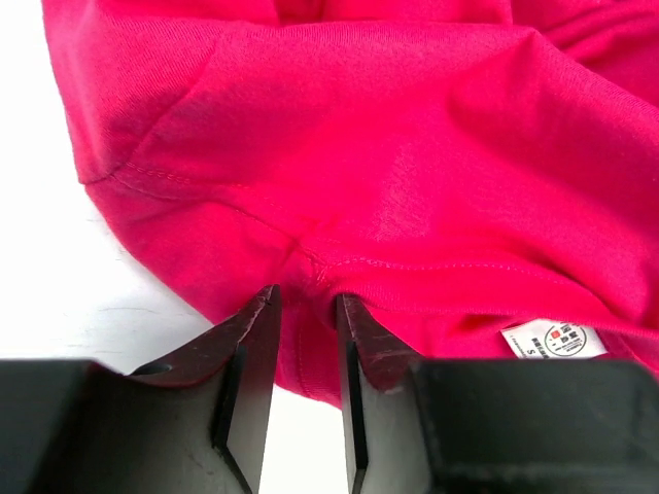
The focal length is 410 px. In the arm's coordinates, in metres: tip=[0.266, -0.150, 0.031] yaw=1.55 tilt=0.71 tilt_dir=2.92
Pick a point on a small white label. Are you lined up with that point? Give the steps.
Small white label: at (541, 339)
Spot straight below the gripper: (307, 296)
Gap right in the picture: about 0.095 m
Gap up in the picture: about -0.022 m
Picture right, in the arm's axes = (cos(yaw), sin(yaw)) = (cos(1.55), sin(1.55)) = (0.021, 1.000)
Picture up, in the arm's axes = (-sin(yaw), cos(yaw)) = (-1.000, 0.021)
Move = gap right * picture right + gap up * picture up = 0.095 * (0.021, 1.000) + (-0.022) * (-1.000, 0.021) = (0.024, 0.095) m
Goal = tip + move = (0.266, -0.150) + (0.024, 0.095) = (0.290, -0.055) m
Length of the move = sqrt(0.024^2 + 0.095^2) = 0.098 m
Lined up (within 0.02 m)? 0.098 >= 0.02, so no
